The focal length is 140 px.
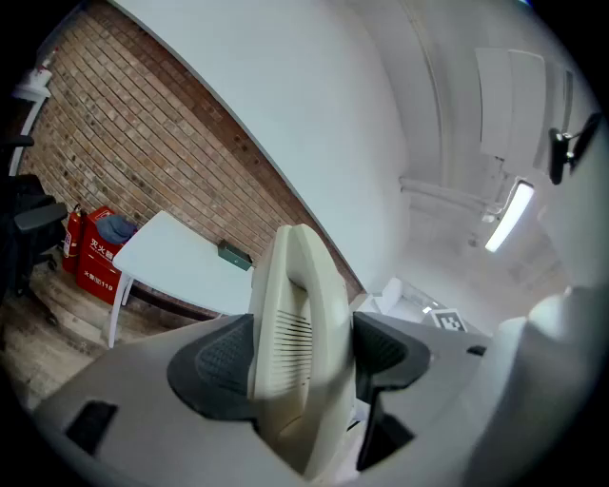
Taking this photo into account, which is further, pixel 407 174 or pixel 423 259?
pixel 423 259

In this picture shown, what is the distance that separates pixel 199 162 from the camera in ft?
2.22

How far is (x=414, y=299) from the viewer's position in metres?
3.57

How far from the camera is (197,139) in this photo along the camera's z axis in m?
0.61

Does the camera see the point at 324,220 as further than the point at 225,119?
Yes

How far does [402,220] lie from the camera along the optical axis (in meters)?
2.33

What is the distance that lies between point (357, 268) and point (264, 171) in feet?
5.80

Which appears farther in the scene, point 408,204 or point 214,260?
point 408,204

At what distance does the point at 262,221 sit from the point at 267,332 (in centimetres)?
107.7

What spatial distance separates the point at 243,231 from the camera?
1.03 meters

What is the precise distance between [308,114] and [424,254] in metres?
3.54

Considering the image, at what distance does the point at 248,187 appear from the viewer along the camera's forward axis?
91.8cm

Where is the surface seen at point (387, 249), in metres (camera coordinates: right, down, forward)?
(1.561, 0.108, 2.464)

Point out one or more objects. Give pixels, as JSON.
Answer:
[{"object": "handset", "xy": [291, 333]}]

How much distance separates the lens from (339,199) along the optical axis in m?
1.24

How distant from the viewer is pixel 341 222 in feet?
4.56

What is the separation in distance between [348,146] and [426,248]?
314.3 centimetres

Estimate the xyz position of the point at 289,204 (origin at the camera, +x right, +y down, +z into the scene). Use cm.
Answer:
(-11.8, -32.1, 115.3)
